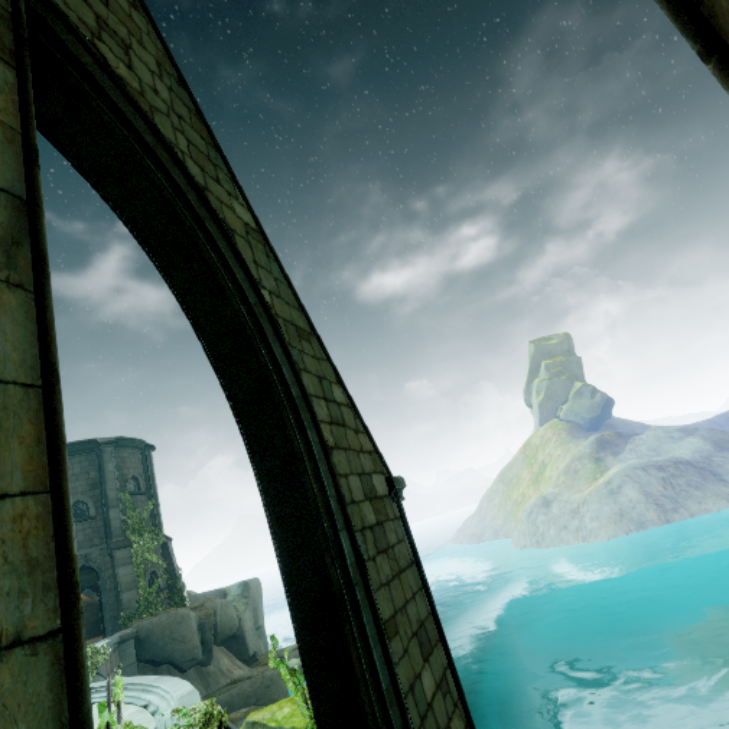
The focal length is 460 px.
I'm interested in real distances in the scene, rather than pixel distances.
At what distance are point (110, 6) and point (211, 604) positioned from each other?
26659 mm

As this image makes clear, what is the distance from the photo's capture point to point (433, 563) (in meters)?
69.1

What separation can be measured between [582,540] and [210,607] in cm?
2996

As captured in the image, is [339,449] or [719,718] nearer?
[339,449]

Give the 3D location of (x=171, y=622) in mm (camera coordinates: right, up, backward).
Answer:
(-8968, -11909, -20796)

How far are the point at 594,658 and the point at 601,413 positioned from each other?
42.2m

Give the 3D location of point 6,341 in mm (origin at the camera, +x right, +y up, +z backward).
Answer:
(-1579, 103, -1956)

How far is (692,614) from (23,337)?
3710 centimetres

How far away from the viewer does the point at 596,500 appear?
4064 centimetres

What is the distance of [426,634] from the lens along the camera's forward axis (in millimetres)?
5392

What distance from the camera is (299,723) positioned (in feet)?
31.8

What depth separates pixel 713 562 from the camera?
29.9m

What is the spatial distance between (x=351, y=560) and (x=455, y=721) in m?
2.43

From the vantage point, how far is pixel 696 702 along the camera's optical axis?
23910 mm

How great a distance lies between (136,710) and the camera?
568cm

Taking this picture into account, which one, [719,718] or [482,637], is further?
[482,637]

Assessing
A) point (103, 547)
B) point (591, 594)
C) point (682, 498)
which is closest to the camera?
point (103, 547)

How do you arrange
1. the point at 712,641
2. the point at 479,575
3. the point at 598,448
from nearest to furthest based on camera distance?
the point at 712,641 < the point at 598,448 < the point at 479,575

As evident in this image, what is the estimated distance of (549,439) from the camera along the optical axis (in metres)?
64.6

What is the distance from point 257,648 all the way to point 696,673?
24.2 meters

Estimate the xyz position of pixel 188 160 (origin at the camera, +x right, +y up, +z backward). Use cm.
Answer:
(-175, 202, -451)

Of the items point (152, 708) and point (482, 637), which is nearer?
point (152, 708)

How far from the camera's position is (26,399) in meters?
1.94
